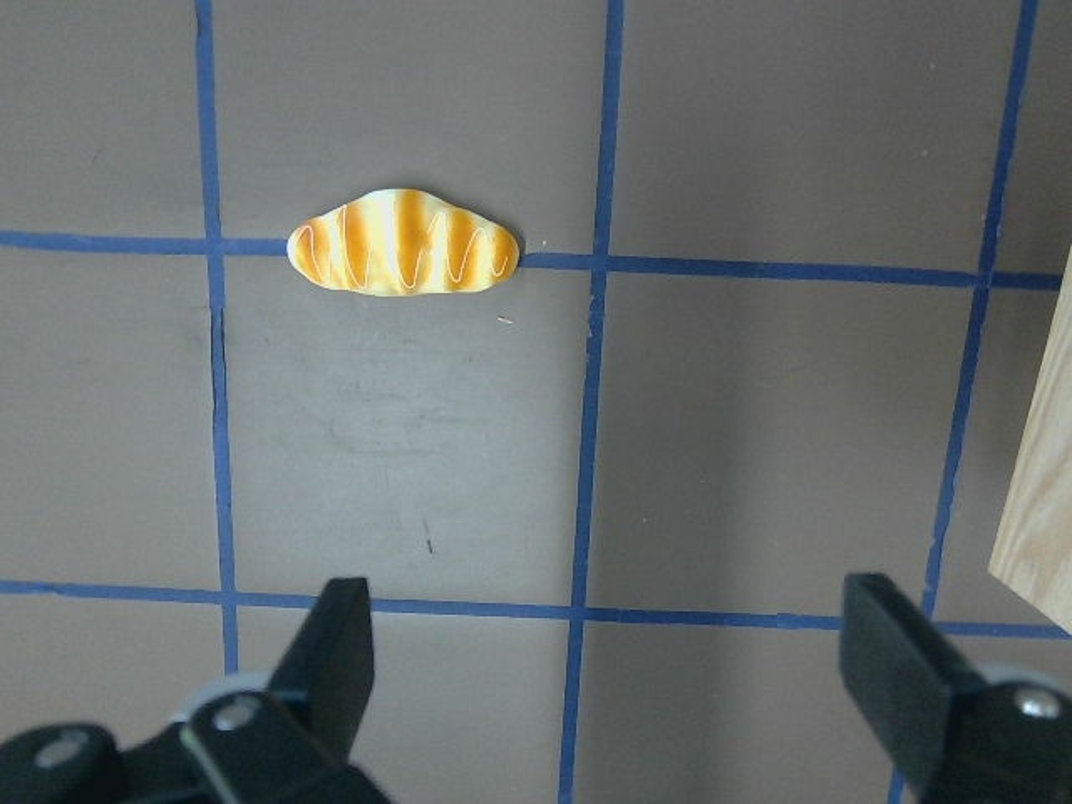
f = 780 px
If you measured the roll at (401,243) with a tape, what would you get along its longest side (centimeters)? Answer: 13.5
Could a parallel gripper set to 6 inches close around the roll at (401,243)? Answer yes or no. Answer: Yes.
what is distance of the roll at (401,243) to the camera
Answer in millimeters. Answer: 461
